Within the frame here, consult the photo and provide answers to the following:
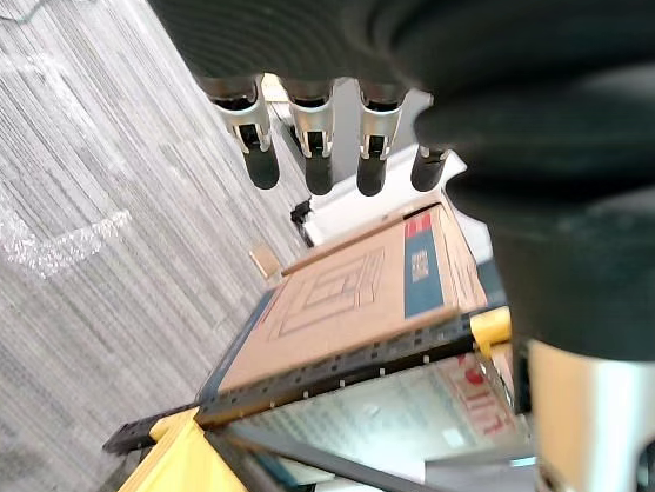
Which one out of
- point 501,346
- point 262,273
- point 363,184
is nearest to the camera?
point 363,184

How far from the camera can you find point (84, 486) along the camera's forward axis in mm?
559

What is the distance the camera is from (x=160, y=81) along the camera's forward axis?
110.2 cm

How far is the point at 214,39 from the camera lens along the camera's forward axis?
7.4cm

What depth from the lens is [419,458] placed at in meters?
0.653

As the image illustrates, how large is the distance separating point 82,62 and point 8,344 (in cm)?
67.1

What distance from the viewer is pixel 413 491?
1.420 ft

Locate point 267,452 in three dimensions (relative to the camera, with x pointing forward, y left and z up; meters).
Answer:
(0.515, 0.085, -0.297)

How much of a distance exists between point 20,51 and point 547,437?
1056 mm

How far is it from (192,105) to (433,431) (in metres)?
1.158

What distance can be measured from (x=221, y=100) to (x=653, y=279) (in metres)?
0.114

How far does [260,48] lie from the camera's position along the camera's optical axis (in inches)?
2.95

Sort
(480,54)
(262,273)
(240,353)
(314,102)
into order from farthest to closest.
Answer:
(262,273)
(240,353)
(314,102)
(480,54)

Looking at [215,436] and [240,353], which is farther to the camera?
[240,353]

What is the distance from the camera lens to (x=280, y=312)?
2.909 ft

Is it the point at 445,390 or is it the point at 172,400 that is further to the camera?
the point at 172,400

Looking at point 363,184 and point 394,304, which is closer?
point 363,184

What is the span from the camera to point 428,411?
589mm

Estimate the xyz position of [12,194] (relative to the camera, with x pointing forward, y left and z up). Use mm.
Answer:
(646, 537, 87)

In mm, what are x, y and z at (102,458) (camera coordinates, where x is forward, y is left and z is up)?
(595, 360, -343)

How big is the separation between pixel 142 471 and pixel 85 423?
20.8 cm

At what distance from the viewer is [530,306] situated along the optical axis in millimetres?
57

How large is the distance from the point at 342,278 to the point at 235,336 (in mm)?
311
